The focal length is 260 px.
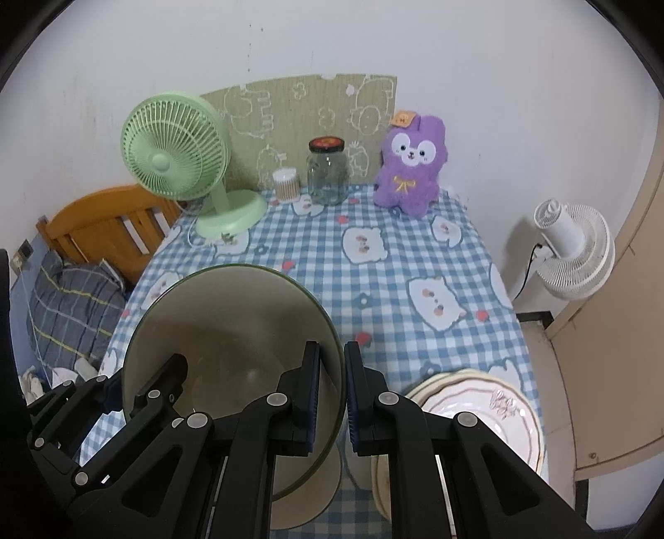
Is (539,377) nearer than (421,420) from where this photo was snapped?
No

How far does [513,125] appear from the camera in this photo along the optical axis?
0.411 m

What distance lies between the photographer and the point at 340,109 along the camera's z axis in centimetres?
45.0

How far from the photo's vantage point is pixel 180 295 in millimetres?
137

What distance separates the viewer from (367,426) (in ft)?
0.232

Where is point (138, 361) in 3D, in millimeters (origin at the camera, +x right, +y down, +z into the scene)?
(-113, 45, 115)

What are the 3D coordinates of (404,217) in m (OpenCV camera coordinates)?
(0.157, -0.141, 0.509)

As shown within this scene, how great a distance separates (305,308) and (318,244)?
348mm

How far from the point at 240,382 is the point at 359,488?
0.634ft

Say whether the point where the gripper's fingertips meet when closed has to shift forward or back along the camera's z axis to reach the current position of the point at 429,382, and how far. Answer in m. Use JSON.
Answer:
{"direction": "forward", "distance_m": 0.128}

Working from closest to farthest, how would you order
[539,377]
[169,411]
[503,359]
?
[169,411], [503,359], [539,377]

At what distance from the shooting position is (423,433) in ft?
0.199

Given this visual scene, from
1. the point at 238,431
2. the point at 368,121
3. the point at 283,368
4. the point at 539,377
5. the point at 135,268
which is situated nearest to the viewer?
the point at 238,431

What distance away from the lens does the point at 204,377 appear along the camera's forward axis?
0.490 ft

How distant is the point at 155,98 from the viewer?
0.234 metres

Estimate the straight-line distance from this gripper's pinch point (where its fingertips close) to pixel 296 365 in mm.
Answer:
30

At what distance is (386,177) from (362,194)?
0.312 ft

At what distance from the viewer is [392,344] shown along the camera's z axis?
1.083ft

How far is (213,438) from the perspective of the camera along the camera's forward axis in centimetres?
6.3

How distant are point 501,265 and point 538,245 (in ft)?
0.935

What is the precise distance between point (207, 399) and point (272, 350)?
0.193 feet

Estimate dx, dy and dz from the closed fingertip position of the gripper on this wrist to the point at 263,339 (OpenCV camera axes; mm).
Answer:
(-43, -2, 26)

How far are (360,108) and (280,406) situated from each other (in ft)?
1.846

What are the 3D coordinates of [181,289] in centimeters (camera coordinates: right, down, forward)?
(-9.0, 0.3, 13.7)

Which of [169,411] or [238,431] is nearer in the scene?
[238,431]

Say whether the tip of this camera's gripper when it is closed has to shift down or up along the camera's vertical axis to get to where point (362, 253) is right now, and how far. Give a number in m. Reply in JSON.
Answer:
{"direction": "up", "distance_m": 0.092}

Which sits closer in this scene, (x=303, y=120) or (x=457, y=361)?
(x=457, y=361)
